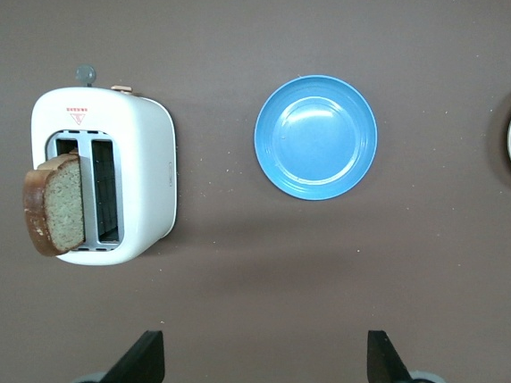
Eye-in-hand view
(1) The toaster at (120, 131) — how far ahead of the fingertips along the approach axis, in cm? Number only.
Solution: 26.1
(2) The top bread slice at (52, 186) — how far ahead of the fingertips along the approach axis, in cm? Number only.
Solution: 20.6
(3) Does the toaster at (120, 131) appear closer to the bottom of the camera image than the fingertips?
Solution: no
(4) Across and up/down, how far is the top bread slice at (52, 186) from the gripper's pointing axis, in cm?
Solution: left 24.1, up 6.7
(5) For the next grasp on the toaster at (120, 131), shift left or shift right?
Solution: left
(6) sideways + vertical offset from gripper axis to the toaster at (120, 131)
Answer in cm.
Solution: left 19.3, up 13.1
